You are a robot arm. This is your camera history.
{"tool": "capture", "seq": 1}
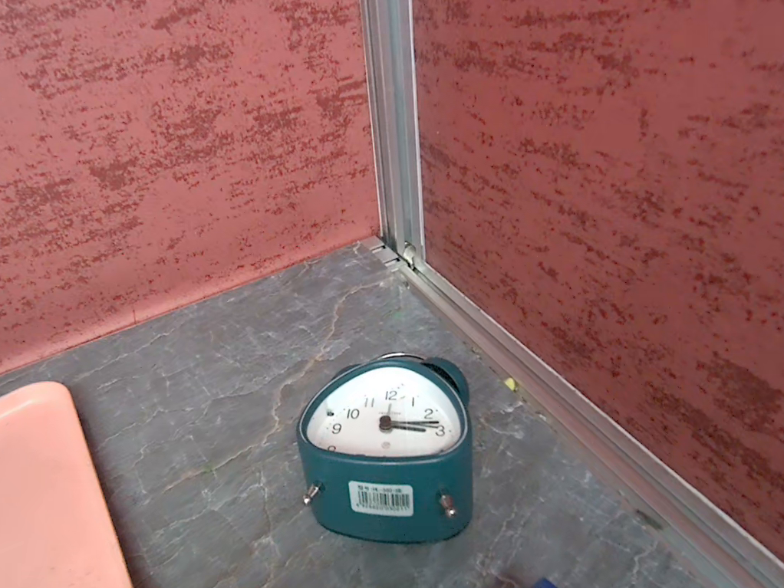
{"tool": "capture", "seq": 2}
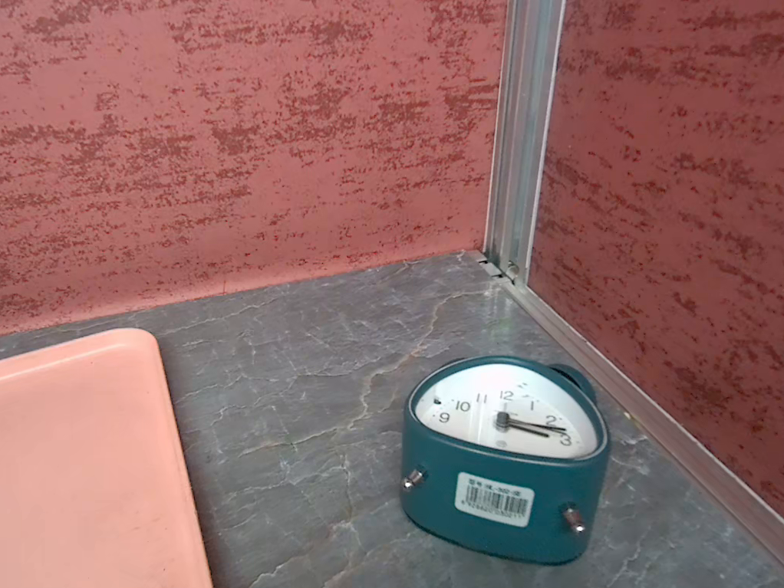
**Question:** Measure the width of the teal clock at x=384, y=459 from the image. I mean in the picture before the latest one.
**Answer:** approximately 8.0 cm

